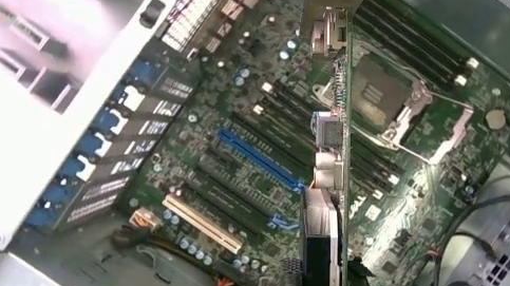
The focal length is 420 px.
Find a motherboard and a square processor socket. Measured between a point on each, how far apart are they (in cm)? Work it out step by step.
Motherboard: pixel (436, 118), depth ≈ 41.0 cm
Square processor socket: pixel (380, 95), depth ≈ 40.6 cm
Offset across the image ≈ 6.0 cm
Depth offset = 41.0 − 40.6 = 0.4 cm
Straight-line distance = √(offset across the image² + depth offset²) = √(6.0² + 0.4²) = 6.0 cm
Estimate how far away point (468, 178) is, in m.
0.412
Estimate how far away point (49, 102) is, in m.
0.380
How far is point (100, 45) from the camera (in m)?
0.415
